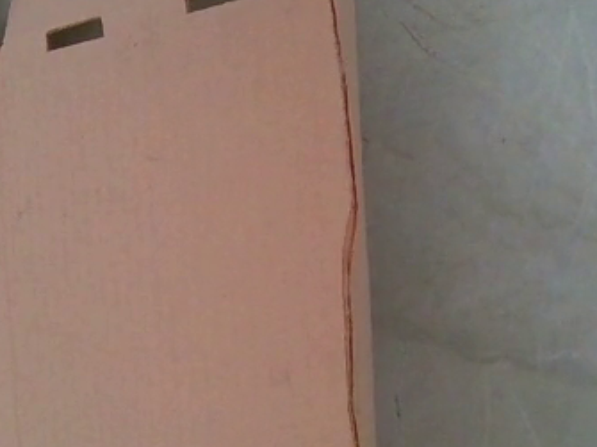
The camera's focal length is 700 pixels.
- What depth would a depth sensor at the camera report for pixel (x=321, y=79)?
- Estimated at 0.141 m.
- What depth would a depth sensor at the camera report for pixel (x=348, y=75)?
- Estimated at 0.138 m.
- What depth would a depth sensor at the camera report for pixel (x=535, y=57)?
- Estimated at 0.147 m.
